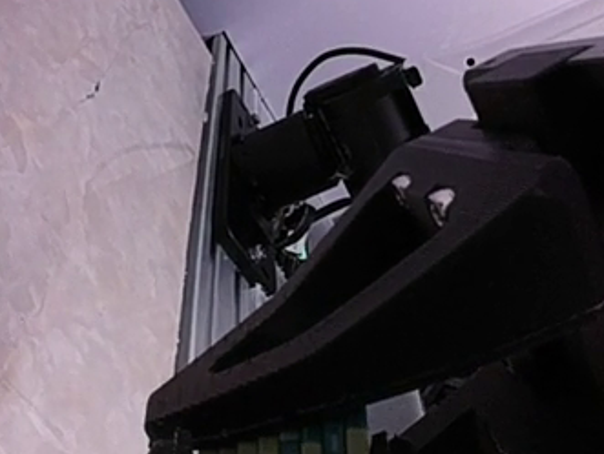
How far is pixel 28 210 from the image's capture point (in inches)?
8.72

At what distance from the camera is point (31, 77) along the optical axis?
254mm

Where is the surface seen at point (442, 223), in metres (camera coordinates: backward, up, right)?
(-0.097, 0.000, 0.021)

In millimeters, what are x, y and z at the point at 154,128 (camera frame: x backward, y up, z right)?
(-368, 57, -87)

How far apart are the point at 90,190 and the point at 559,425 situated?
8.44 inches

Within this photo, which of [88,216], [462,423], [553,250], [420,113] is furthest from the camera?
[420,113]

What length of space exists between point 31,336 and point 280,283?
259 mm

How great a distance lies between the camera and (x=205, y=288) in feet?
1.146

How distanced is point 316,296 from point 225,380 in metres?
0.024

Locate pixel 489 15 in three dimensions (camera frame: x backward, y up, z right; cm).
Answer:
(-64.5, 22.2, 20.4)

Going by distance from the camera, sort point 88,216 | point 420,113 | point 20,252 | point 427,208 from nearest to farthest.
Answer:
1. point 427,208
2. point 20,252
3. point 88,216
4. point 420,113

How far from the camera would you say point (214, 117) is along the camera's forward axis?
49.1 cm

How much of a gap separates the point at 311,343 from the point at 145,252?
220mm

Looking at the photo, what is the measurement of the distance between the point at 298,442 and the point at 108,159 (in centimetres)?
23.3

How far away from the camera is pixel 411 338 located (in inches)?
3.44

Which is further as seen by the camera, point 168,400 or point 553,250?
point 168,400

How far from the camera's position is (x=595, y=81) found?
0.296 ft

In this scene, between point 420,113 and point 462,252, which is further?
point 420,113

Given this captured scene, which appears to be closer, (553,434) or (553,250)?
(553,250)

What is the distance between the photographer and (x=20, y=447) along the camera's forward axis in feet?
0.564

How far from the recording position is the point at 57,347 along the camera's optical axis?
0.208 metres

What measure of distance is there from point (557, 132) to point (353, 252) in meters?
0.042

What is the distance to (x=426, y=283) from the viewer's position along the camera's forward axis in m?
0.085
